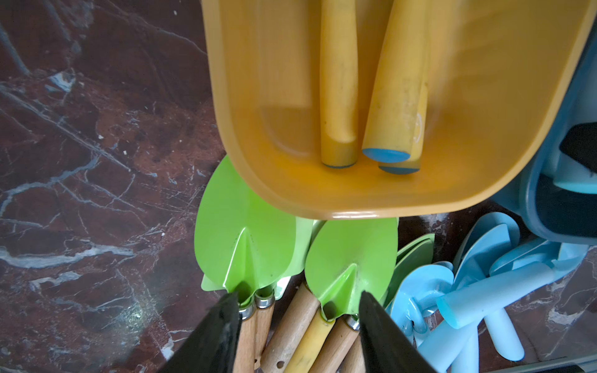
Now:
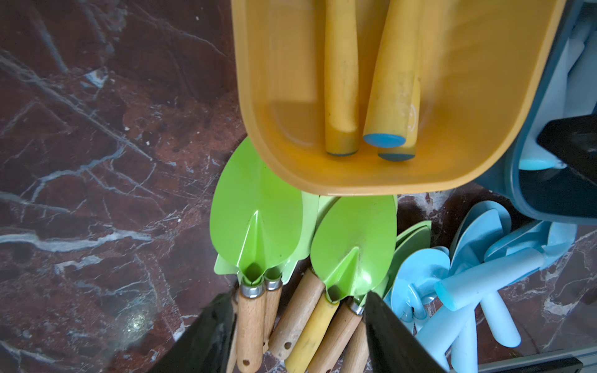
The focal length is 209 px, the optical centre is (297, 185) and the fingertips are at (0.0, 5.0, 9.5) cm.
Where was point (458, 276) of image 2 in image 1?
[462, 291]
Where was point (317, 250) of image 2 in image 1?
[311, 267]
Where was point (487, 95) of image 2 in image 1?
[503, 103]
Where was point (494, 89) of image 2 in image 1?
[512, 97]
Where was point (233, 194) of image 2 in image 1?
[219, 211]
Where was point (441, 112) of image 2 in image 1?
[450, 118]
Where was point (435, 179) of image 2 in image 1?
[442, 199]
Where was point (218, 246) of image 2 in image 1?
[203, 266]
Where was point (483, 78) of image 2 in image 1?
[499, 83]
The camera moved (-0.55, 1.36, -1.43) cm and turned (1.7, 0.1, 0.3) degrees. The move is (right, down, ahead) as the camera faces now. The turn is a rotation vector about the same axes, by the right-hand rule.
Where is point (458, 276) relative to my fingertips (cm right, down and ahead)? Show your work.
Same point in image 1: (462, 291)
Lens distortion: small
With the camera's turn undone = (462, 291) rotated by (-1.7, -0.1, -0.3) degrees = (465, 298)
Disparity in y = 298 - 276 = 22 px
Pixels from centre = 298 - 185 = 113 px
Depth = (focal length * move down - pixels from centre * move ahead) / disparity = (209 * 1.36 - 113 * (-1.43)) / 22 = (284.24 - (-161.59)) / 22 = 445.83 / 22 = 20.3 cm
Right of the camera ~ 15.7 cm
Down from the camera ~ 8.4 cm
Offset = (right, down, depth) - fingertips = (15.7, 8.4, 20.3) - (0.0, 5.0, 9.5) = (15.7, 3.4, 10.8) cm
Between the fingers? no
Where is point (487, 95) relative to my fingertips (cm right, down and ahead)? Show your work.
Same point in image 1: (503, 103)
Lens distortion: small, but non-square pixels can throw off triangulation
Estimated depth ~ 13.8 cm
Right of the camera ~ 12.6 cm
Down from the camera ~ -5.6 cm
Offset = (right, down, depth) - fingertips = (12.6, -5.6, 13.8) - (0.0, 5.0, 9.5) = (12.6, -10.6, 4.3) cm
Between the fingers? no
